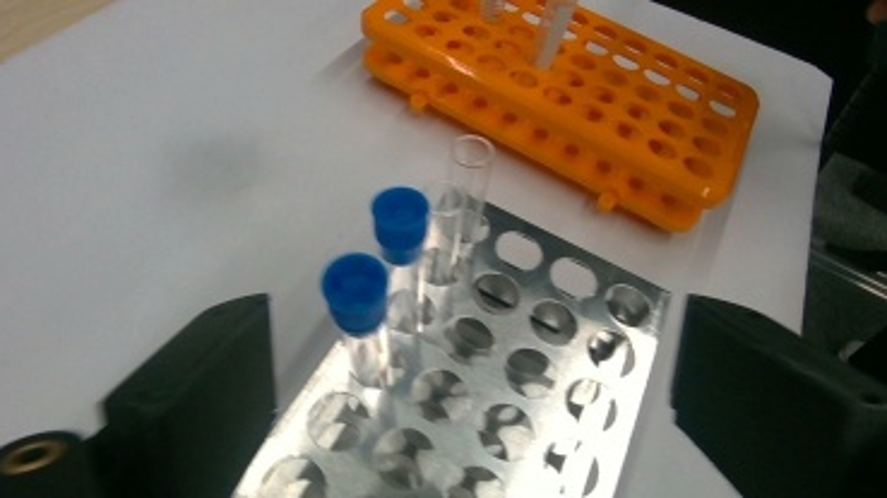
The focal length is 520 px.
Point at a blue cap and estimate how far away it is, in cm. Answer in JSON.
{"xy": [400, 210], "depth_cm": 14.5}
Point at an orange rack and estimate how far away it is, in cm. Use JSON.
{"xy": [630, 116], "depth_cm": 32.0}
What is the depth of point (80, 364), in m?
0.230
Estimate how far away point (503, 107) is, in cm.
31.1
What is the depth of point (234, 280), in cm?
26.4
